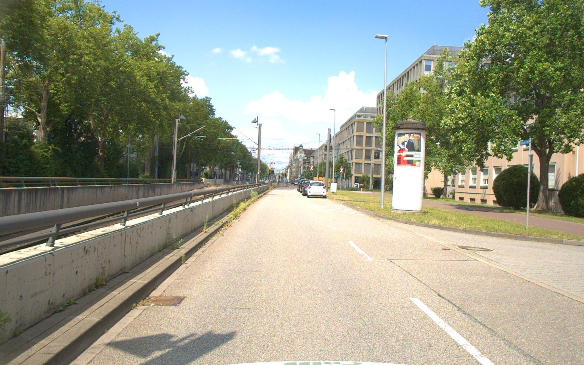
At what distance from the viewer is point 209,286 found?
7384 mm

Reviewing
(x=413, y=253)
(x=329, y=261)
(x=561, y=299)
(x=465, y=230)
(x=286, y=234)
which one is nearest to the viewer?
(x=561, y=299)

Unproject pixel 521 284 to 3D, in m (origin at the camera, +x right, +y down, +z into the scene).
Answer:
(3.64, 1.63, 7.97)

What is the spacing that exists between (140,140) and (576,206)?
193ft

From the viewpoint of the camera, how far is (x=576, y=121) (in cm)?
2707

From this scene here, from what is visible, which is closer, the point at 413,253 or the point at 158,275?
the point at 158,275

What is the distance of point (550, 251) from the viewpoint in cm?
1342

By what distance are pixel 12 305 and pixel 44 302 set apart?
634mm

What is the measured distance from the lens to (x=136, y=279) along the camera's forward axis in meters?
6.91

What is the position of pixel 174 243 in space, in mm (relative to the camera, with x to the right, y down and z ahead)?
(-2418, 1199, 9726)

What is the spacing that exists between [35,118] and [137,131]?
2021 centimetres

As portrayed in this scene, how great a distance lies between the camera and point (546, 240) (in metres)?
15.9

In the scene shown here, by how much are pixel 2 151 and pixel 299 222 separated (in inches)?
1118

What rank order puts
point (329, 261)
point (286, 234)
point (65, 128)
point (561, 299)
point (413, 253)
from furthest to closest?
point (65, 128) > point (286, 234) > point (413, 253) > point (329, 261) > point (561, 299)

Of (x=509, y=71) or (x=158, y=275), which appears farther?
(x=509, y=71)

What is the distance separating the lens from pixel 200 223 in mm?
13997

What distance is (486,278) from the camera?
839 cm

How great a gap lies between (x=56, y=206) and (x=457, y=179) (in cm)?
5282

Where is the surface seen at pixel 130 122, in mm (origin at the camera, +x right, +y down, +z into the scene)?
(-19853, -6491, 58675)

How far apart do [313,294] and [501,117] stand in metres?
26.5

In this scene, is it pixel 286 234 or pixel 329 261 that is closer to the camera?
pixel 329 261

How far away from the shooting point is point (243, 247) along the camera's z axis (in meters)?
11.7

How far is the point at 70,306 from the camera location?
17.2ft
